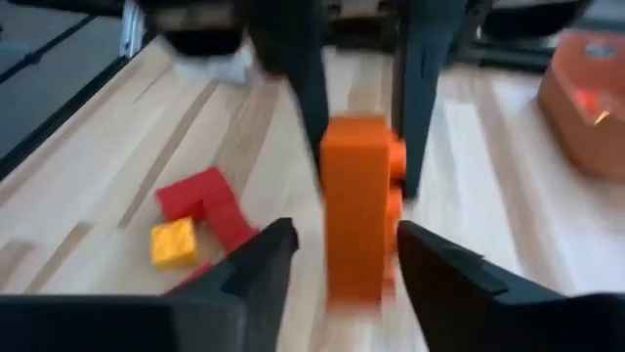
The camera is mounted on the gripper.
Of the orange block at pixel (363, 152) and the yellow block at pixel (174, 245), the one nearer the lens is the orange block.
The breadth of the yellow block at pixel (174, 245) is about 3.4 centimetres.
